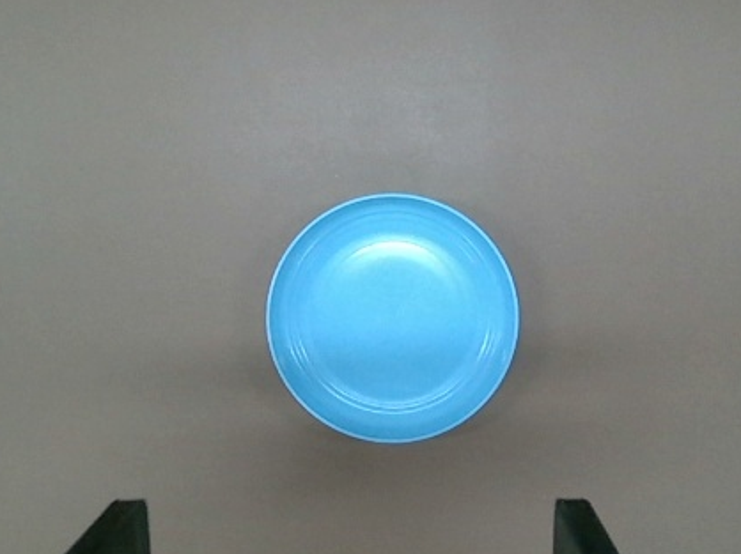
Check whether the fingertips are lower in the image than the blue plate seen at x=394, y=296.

yes

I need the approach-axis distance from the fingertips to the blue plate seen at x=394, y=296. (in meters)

around 0.392 meters

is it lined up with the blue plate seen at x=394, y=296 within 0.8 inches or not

yes

